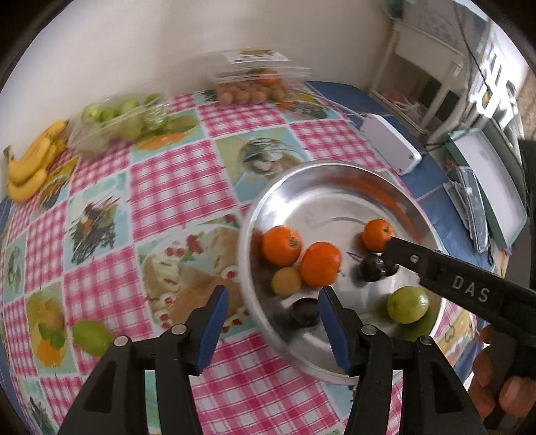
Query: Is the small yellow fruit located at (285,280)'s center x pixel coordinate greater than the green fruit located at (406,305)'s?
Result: no
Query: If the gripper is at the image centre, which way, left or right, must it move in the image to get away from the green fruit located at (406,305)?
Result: left
